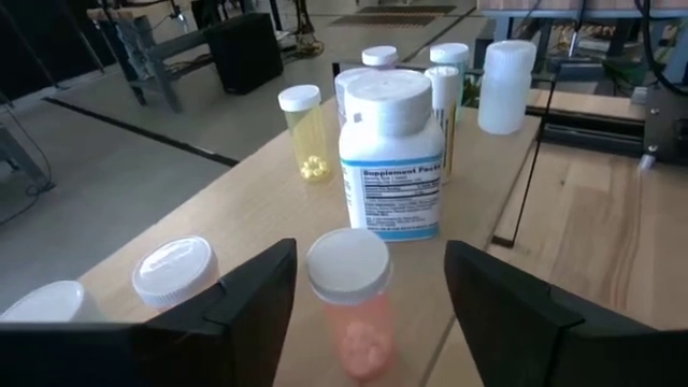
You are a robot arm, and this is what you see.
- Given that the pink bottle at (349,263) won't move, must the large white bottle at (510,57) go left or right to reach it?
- Left
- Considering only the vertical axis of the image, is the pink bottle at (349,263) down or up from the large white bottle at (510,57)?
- Down
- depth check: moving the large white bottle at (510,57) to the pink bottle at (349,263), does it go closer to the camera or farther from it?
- Closer
